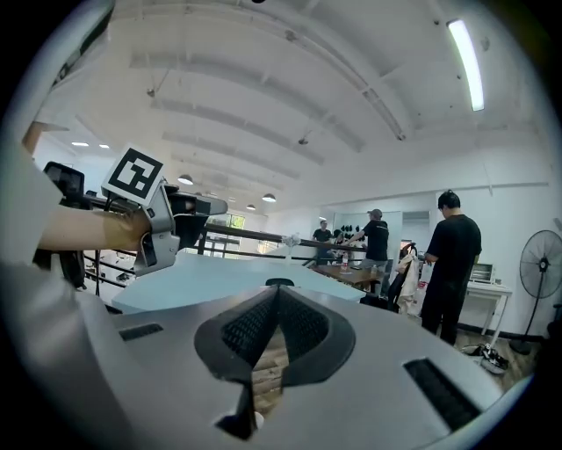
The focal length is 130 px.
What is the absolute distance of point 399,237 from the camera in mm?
3349

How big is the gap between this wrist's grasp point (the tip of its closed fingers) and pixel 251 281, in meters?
0.677

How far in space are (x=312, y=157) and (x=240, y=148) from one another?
2459 mm

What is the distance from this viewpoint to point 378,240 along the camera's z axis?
1888mm

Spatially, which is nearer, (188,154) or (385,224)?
(385,224)

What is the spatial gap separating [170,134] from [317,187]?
17.772 feet

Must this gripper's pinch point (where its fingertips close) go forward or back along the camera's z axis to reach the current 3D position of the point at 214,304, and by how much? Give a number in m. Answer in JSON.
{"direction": "back", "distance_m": 0.041}

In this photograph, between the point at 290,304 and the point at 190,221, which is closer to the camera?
the point at 290,304

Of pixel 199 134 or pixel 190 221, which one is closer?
pixel 190 221

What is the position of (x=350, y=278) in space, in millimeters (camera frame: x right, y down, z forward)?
(670, 553, 1131)

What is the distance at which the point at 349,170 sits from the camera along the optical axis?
133.41 inches

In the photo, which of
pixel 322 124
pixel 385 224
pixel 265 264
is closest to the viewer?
pixel 265 264

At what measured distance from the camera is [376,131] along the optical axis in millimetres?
2348

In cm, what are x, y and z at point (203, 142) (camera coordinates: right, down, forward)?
(-266.7, -266.9, 377.9)

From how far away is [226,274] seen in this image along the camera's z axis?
2.362ft

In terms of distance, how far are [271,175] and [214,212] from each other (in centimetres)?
569.9

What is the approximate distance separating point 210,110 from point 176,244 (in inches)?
164.52

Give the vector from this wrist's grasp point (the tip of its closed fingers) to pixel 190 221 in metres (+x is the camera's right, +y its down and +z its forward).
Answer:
(-0.135, -0.051, 0.078)

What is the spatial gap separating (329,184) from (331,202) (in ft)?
2.115

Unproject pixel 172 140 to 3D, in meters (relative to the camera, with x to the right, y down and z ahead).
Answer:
(-3.579, -2.655, 3.232)

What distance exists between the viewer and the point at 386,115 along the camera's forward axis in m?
1.700

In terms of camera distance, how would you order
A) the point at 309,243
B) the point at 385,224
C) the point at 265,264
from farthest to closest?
the point at 385,224, the point at 309,243, the point at 265,264

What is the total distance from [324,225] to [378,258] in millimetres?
2033

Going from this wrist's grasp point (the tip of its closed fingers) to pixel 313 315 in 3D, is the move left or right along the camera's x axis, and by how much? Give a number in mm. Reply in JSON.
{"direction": "right", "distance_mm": 25}

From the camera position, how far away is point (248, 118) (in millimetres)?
2883

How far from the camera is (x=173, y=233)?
0.155m

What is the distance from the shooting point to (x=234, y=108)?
2.573m
